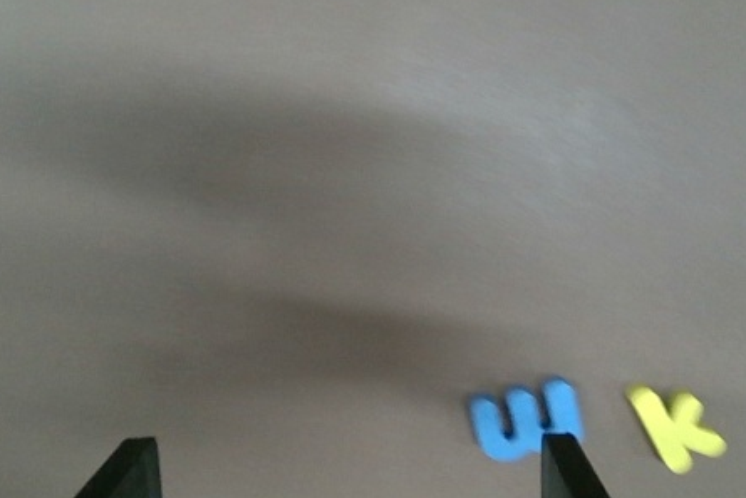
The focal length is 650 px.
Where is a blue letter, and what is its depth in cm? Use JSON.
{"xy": [500, 445], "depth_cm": 22.9}
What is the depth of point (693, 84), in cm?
22.5
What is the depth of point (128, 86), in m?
0.222
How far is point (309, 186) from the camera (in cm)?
22.7
